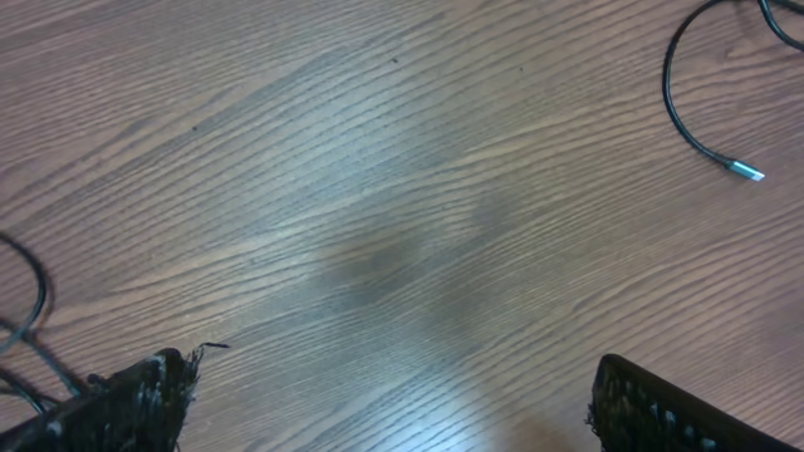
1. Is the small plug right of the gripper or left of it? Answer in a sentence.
With respect to the fingers, the small plug is located on the right.
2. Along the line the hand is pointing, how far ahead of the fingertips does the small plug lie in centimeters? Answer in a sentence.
The remaining forward travel before the fingers are even with the small plug is 29.2 cm.
